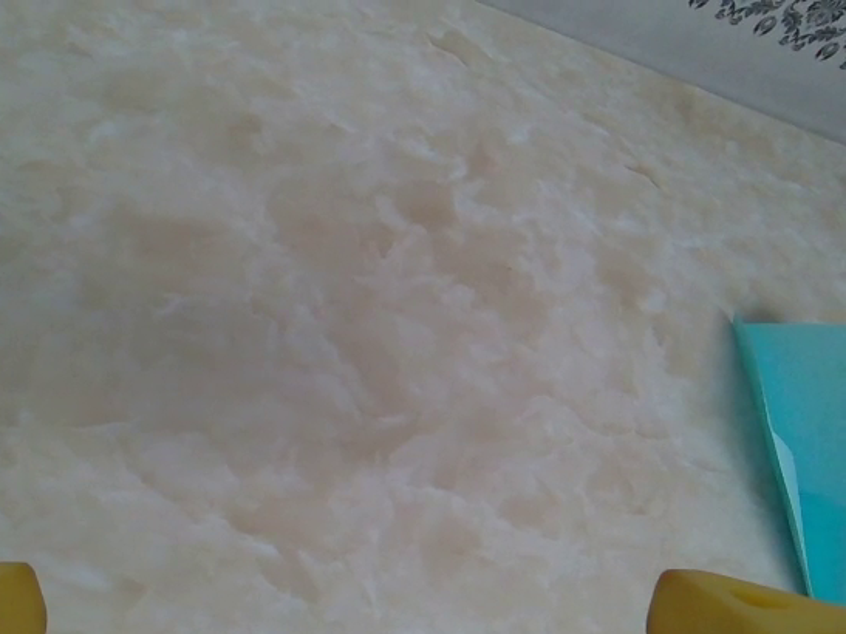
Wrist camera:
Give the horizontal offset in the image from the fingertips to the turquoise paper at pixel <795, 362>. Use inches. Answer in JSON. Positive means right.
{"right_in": 10.1}

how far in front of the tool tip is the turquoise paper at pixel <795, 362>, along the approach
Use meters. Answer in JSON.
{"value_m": 0.246}

